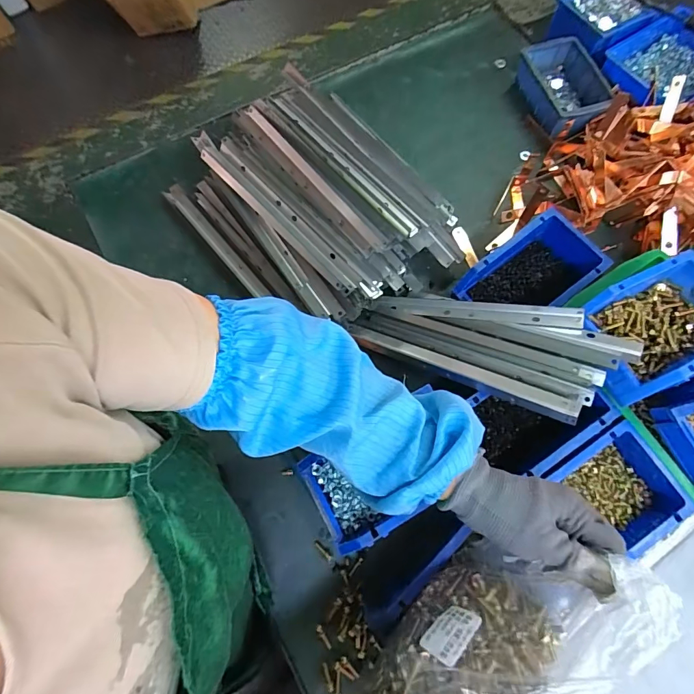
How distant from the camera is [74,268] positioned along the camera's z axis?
192mm

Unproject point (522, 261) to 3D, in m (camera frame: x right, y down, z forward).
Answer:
(0.229, -0.111, 0.506)

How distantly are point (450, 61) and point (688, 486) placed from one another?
676 mm

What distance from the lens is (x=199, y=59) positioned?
180.4 centimetres

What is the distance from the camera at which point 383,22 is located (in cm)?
169.8

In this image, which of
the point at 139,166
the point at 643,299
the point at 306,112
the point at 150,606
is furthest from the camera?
the point at 139,166

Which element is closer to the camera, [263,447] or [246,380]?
[246,380]

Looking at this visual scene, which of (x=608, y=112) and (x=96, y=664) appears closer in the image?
(x=96, y=664)

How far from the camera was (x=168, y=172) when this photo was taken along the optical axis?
580mm

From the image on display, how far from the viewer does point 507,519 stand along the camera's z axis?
29.8cm

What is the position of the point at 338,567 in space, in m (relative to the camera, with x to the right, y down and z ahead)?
(-0.007, 0.229, 0.438)

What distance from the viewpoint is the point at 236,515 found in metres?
0.304

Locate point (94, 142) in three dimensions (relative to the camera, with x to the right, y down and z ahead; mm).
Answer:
(-989, -812, 1623)

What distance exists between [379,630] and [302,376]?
0.261m

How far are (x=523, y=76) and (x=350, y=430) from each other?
0.635 m

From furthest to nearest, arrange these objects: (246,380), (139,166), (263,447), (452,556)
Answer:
(139,166), (452,556), (263,447), (246,380)

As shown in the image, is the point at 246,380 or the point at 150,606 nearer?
the point at 150,606

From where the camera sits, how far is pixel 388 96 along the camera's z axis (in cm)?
61.2

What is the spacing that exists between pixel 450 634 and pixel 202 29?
243.9 centimetres

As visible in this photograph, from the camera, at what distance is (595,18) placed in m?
0.584

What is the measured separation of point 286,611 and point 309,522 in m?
0.082

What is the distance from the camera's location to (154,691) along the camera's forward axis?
0.203 meters

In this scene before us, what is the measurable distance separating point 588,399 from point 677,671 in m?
0.316
